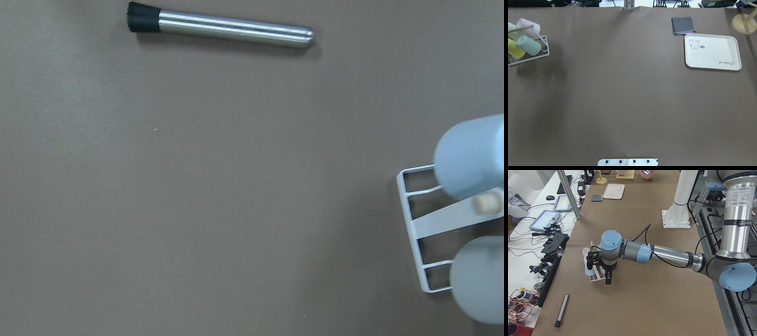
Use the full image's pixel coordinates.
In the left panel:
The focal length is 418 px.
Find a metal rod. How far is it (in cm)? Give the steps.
Position in the image: (220, 25)
Edge pixels: (127, 16), (312, 43)
Size in the image = sqrt((312 - 127)^2 + (43 - 16)^2) = 187 px
Actual size ≈ 20.5 cm
Distance = focal length * actual size / size in the image = 418 * 20.5 / 187 = 45.8 cm
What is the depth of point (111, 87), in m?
0.465
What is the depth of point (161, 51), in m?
0.475
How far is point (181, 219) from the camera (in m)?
0.444
